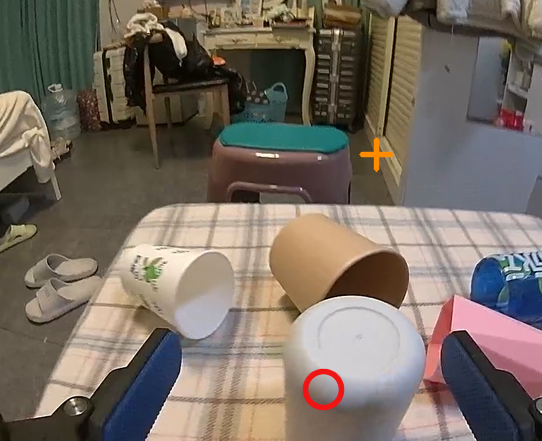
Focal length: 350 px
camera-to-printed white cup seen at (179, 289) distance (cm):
24.3
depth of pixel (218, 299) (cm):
28.9
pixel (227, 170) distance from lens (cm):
79.4
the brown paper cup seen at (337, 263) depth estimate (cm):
22.9
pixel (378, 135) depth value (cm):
197.4
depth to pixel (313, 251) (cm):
25.5
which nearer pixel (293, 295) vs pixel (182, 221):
pixel (293, 295)
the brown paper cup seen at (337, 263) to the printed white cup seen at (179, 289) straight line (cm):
11.2
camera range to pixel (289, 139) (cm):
81.5
